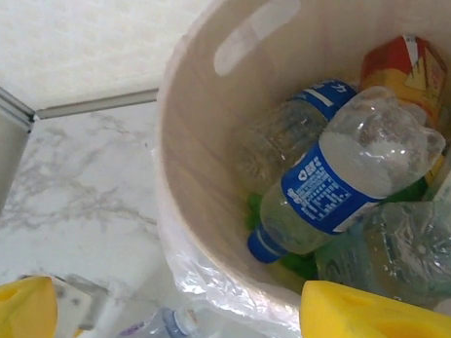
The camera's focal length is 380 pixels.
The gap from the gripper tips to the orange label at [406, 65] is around 29.4 cm.
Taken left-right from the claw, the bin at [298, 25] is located 10.1 cm to the right.
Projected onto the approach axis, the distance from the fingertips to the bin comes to 27.3 cm.
